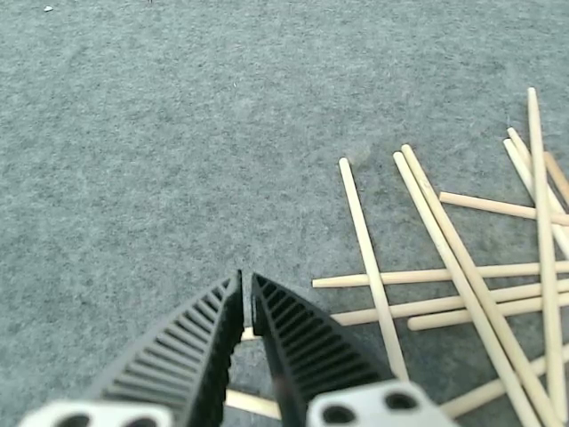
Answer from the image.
The front-to-back separation from the spot at pixel (214, 319) back to the spot at pixel (564, 292) is 6.6cm.
The spot at pixel (116, 44) appears at a camera distance of 31.0cm.
Between the spot at pixel (514, 239) and the spot at pixel (364, 160), the more distant from the lens is the spot at pixel (364, 160).
From the lens, the spot at pixel (529, 177) is about 20.9cm away.
